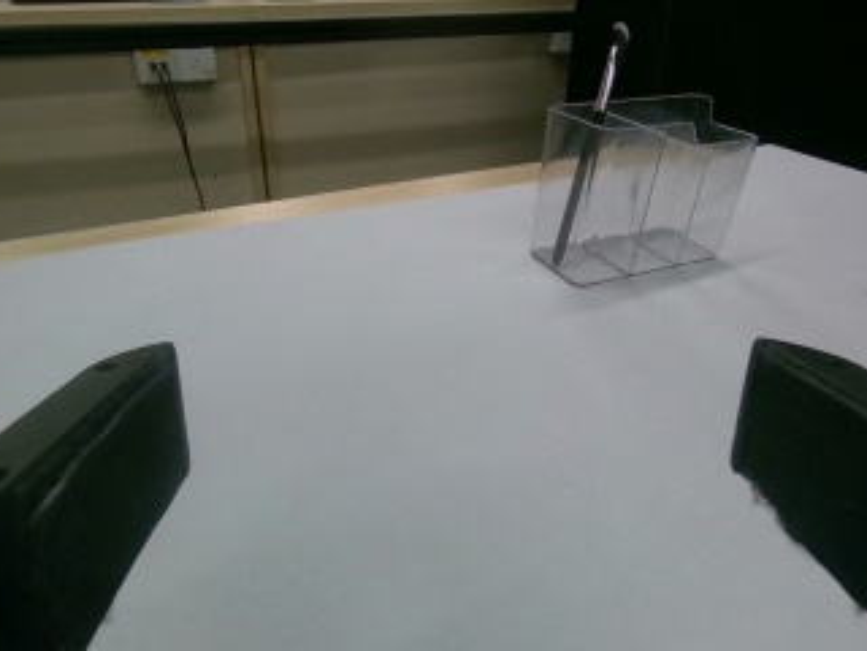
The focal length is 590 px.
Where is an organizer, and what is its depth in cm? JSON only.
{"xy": [643, 164], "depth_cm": 34.2}
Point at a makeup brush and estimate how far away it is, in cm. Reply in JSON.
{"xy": [589, 150], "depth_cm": 34.0}
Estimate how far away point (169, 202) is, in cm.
145.6
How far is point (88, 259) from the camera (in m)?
0.399
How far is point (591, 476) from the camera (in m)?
0.243
